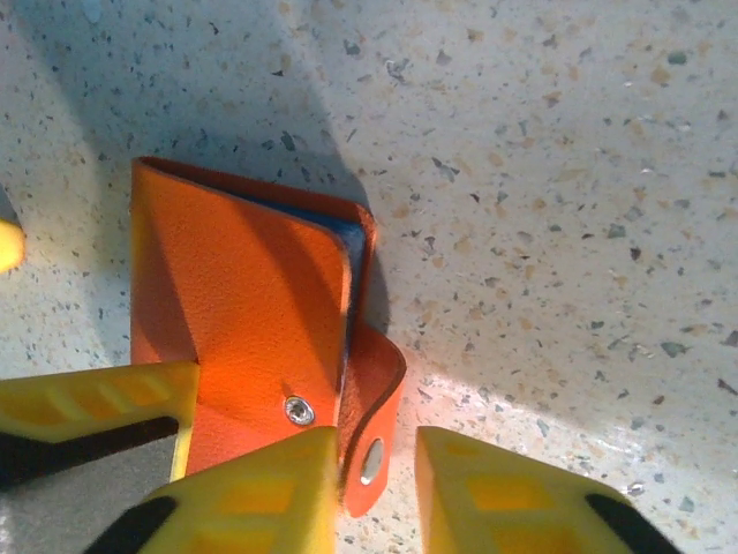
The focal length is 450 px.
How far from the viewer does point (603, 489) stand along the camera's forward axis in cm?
6.4

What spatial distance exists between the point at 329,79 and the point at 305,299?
0.052 m

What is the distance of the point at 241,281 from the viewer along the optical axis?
4.20 inches

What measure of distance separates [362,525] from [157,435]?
2.91 inches

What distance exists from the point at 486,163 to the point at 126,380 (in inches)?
3.62

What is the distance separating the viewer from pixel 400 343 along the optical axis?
0.114 meters

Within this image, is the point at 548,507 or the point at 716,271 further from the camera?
the point at 716,271

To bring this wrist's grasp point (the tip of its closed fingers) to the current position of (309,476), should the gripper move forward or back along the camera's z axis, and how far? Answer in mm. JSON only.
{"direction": "back", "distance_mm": 23}

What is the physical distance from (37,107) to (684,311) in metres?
0.189

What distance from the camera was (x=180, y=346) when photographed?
0.122 m

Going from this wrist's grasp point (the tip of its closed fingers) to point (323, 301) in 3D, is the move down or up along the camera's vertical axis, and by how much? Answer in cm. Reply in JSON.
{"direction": "up", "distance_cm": 3.0}

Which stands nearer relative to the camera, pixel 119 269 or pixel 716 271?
pixel 716 271

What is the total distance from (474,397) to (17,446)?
9.0 centimetres

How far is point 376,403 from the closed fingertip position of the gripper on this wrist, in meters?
0.011

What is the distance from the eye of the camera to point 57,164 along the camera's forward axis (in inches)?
5.78

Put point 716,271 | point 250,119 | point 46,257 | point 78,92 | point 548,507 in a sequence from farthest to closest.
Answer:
point 46,257, point 78,92, point 250,119, point 716,271, point 548,507

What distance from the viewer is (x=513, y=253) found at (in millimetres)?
98

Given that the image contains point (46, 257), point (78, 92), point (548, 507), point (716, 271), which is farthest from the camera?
point (46, 257)

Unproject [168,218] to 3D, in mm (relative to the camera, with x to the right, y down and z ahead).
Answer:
(-51, -16, 113)

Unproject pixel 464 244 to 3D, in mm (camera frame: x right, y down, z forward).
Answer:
(21, -8, 102)

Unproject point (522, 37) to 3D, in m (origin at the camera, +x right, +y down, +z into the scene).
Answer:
(0.030, -0.048, 0.088)

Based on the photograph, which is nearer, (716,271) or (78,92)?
(716,271)

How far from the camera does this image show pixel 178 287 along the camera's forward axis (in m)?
0.117

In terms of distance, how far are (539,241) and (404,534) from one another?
91mm

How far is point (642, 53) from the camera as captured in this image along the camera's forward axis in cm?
8.1

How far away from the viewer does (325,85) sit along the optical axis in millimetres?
105

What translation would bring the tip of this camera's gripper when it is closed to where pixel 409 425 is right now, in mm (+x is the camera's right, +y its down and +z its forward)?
(9, 3, 26)
